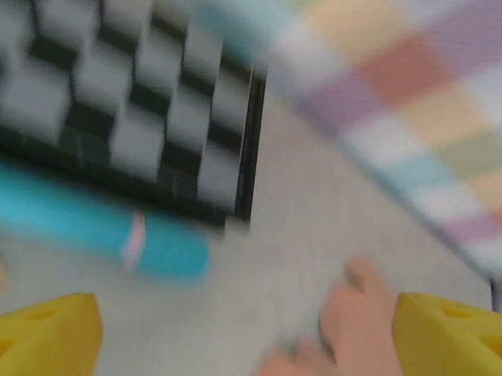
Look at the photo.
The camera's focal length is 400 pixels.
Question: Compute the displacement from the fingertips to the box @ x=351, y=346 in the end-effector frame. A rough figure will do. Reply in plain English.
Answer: That's 5 inches to the right, 13 inches down and 10 inches forward.

